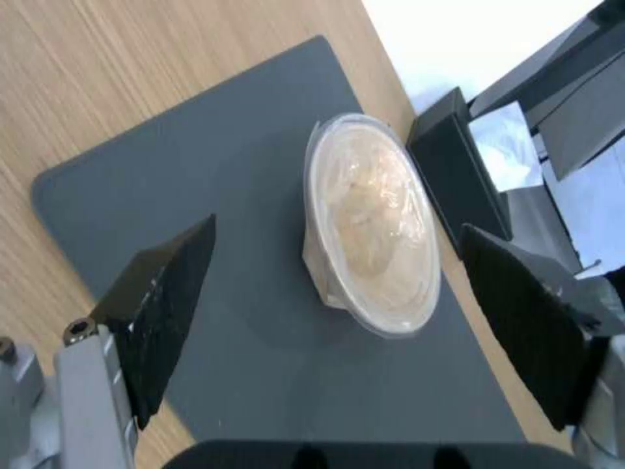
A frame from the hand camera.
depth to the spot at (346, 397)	28.0cm.
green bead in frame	No.
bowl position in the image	(374, 221)
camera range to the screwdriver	Screwdriver not found.
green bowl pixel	No green bowl in this image.
